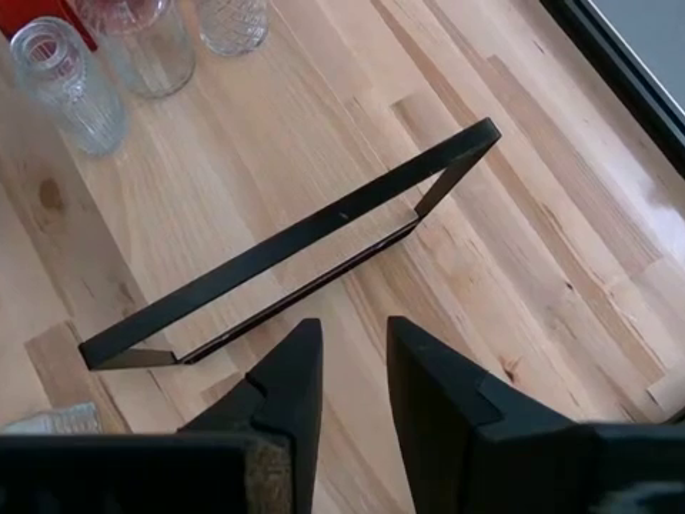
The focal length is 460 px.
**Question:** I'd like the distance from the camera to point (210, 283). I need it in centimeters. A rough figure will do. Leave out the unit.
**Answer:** 18

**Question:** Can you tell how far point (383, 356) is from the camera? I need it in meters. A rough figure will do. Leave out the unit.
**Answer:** 0.36

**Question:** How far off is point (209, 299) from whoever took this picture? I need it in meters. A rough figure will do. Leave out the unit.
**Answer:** 0.18

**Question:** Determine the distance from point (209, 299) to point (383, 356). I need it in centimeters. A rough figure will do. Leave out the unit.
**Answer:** 21

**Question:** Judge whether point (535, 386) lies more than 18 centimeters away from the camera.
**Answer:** Yes

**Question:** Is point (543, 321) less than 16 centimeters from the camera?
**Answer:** No

